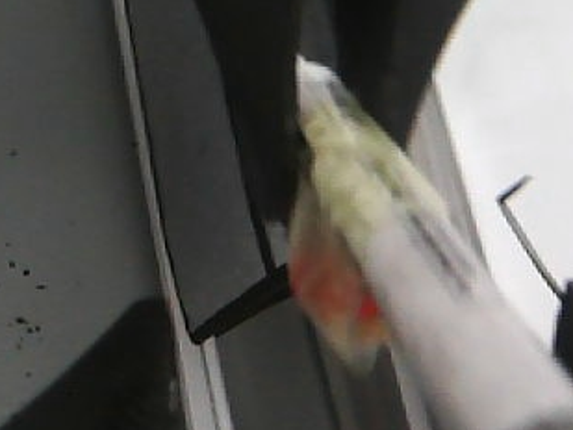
**Is the surface at (240, 113) or the surface at (119, 225) the nearer one?**
the surface at (240, 113)

**The surface at (271, 110): less than 2 in from camera?**
no

**Camera-to-surface at (512, 143) range?**
12.6 in

